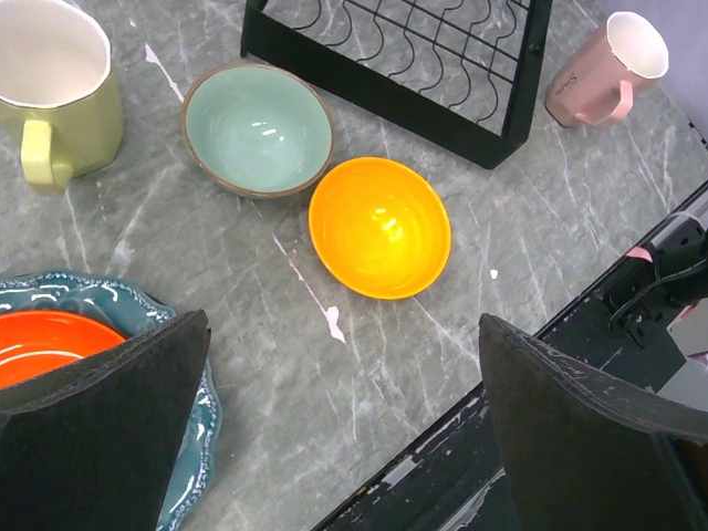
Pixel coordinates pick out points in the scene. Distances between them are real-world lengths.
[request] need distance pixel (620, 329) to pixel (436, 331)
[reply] 8.5 inches
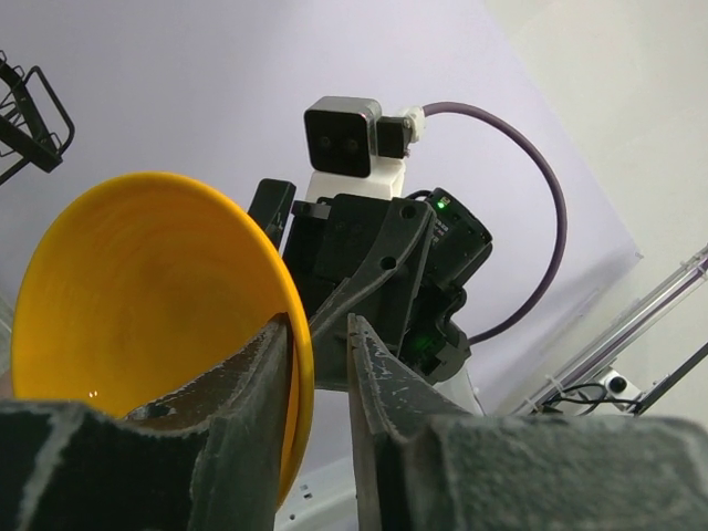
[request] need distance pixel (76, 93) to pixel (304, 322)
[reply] 29.8 inches
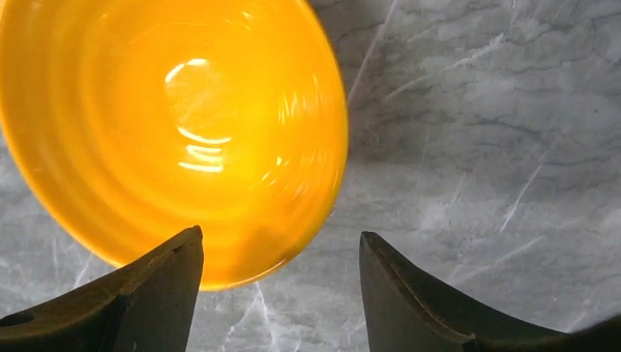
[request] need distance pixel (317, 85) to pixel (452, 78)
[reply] 2.3 inches
